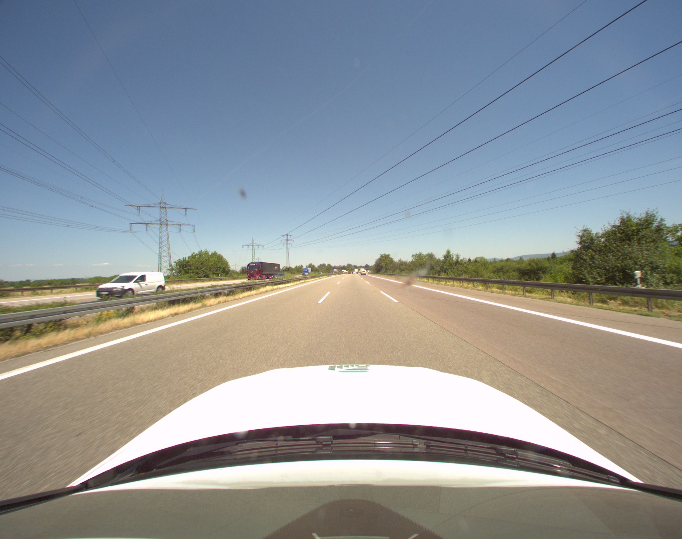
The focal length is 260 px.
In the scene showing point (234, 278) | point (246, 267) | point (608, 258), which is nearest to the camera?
point (608, 258)

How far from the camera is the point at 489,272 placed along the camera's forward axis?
27558 millimetres

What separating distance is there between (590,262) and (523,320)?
1089 centimetres

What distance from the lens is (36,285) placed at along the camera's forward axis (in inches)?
915

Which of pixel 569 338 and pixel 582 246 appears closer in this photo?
pixel 569 338

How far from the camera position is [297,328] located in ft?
22.5

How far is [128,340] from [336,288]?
660 inches

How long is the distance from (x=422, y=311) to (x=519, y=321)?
2942mm

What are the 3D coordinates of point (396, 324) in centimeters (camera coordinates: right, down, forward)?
(145, 157, 725)

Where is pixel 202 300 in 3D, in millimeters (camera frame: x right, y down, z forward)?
(-7114, 1617, 12671)

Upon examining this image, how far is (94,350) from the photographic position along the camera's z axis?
5.27 meters

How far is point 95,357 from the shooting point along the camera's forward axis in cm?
483

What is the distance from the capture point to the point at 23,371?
4.14 m

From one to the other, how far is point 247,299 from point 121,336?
8579mm

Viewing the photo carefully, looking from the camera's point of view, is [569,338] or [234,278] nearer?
[569,338]

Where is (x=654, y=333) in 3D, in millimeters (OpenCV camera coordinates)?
(6790, 1425, 5617)

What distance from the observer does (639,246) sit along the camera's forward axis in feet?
41.6

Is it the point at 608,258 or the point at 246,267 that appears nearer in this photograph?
the point at 608,258

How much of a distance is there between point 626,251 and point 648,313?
7.06 m

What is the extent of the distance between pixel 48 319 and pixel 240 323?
450 cm

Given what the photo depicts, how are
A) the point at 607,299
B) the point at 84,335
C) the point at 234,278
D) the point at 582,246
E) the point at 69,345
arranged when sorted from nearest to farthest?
the point at 69,345 → the point at 84,335 → the point at 607,299 → the point at 582,246 → the point at 234,278

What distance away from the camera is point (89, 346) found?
5.52m

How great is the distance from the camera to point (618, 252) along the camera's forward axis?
13060mm
